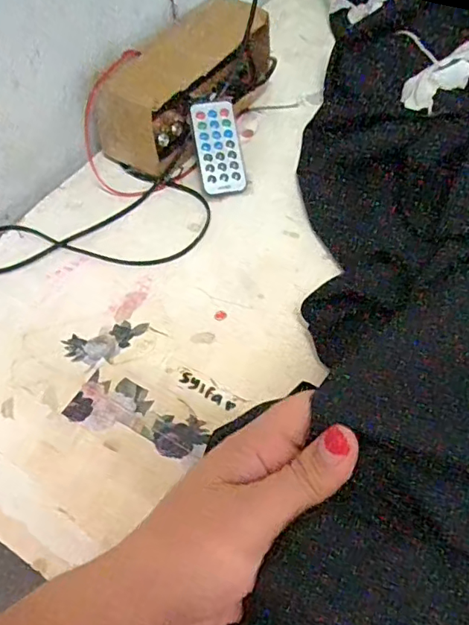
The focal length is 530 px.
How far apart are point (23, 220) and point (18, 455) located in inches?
8.60

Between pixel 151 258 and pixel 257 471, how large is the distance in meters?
0.27

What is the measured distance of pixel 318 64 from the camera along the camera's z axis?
22.59 inches

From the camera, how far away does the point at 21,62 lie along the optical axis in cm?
42.5

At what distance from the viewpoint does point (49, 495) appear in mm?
335

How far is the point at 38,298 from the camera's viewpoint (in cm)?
42.4

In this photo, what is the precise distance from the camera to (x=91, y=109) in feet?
1.53

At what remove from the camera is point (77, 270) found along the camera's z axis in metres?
0.44

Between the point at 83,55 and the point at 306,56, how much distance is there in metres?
0.25

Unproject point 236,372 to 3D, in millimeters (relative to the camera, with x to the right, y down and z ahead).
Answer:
(1, 43, 379)

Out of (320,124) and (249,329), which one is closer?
(249,329)

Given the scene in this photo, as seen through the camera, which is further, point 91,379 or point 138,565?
point 91,379

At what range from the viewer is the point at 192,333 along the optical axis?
1.302 ft

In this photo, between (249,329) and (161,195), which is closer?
(249,329)

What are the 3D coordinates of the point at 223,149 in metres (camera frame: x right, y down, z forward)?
(-0.010, -0.145, 0.477)

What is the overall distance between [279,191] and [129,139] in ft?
0.47

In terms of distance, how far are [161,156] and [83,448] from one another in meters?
0.28

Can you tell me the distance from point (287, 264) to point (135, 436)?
0.18 m

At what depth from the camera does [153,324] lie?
1.321 feet

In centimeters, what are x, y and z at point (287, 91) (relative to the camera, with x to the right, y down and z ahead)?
(5.5, -22.8, 55.5)

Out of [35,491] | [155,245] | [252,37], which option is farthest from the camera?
[252,37]

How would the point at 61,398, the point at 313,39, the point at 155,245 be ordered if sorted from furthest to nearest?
the point at 313,39, the point at 155,245, the point at 61,398

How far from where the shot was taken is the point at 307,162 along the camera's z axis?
0.49m
